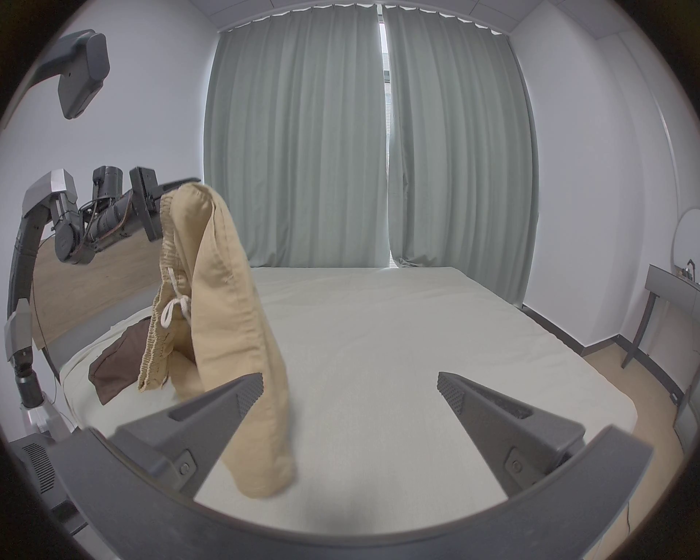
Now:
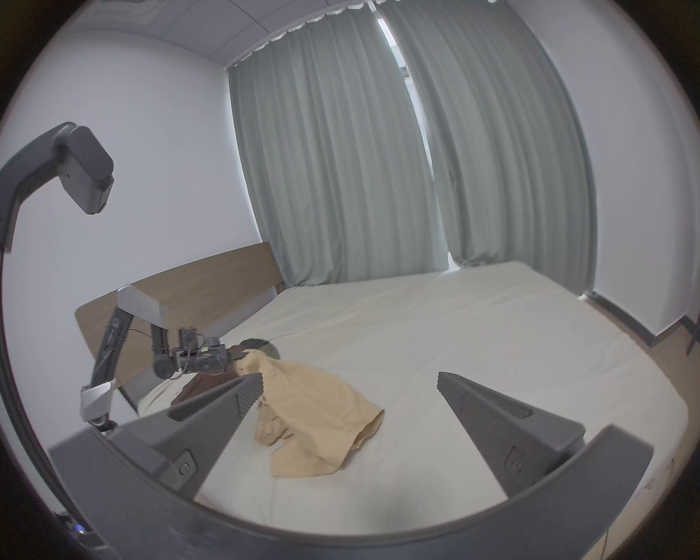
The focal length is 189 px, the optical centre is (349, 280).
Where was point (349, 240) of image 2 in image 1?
[296, 224]
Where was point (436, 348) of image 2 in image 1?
[366, 328]
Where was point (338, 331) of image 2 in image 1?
[271, 308]
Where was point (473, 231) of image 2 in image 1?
[415, 234]
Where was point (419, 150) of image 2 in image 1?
[380, 151]
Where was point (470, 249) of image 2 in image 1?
[410, 250]
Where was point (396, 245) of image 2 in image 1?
[341, 236]
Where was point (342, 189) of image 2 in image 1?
[299, 173]
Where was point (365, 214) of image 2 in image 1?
[316, 201]
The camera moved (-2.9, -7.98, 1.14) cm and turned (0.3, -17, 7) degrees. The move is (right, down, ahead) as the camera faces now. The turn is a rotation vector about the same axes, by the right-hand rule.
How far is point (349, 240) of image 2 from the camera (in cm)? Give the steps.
In image 1: (296, 224)
Lens distortion: small
Without the rotation = (296, 224) rotated by (-0.3, 17, -7) degrees = (347, 231)
Disparity in y = 231 - 240 = -9 px, too small to triangulate
Depth ~ 144.2 cm
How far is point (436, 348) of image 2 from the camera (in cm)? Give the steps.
In image 1: (366, 328)
Lens distortion: too large to triangulate
Depth ~ 57.7 cm
